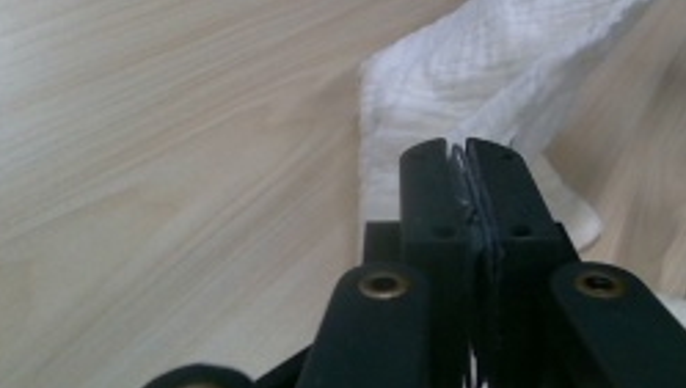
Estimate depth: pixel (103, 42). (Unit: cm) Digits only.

29.9

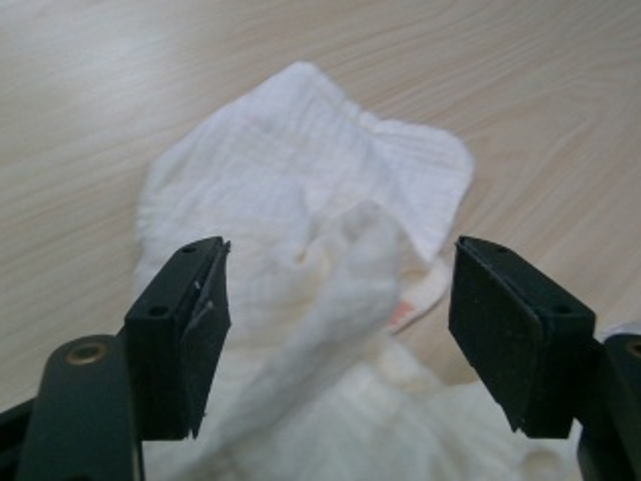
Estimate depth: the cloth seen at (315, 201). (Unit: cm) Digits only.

21.9

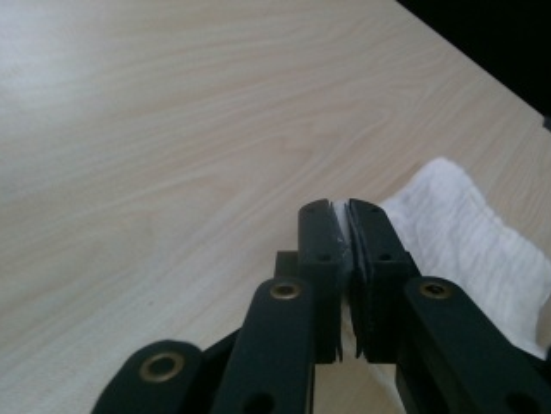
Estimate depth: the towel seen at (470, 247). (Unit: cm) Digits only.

27.5

